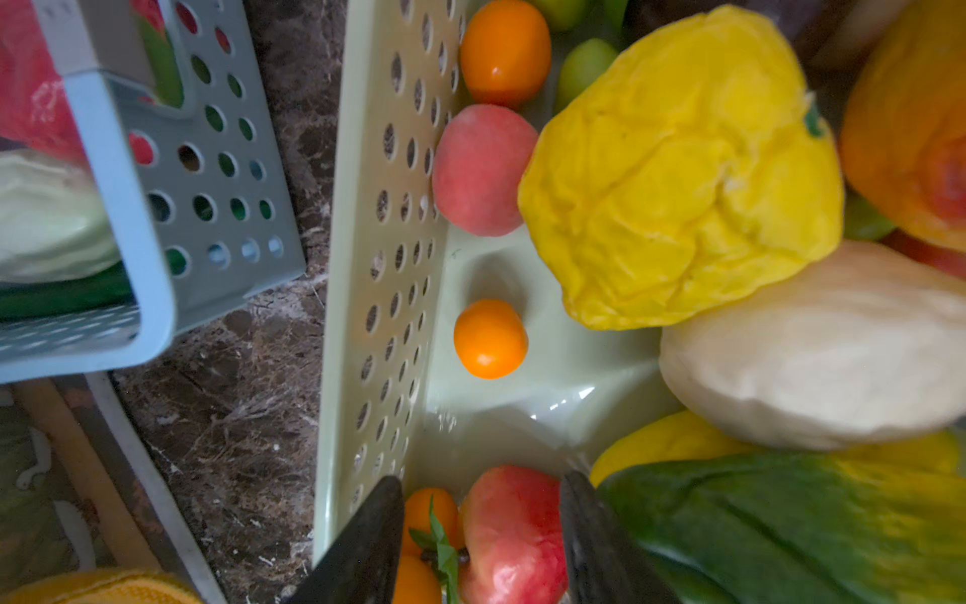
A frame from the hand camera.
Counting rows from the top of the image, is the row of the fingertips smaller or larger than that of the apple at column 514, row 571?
smaller
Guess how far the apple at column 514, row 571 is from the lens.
0.134 meters
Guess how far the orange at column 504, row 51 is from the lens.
0.113 meters
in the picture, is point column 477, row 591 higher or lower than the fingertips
lower
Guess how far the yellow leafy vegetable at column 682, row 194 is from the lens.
0.067 meters
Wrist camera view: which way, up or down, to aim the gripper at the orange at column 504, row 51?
up
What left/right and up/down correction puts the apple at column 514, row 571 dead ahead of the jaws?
right: 0.014 meters and down: 0.063 meters
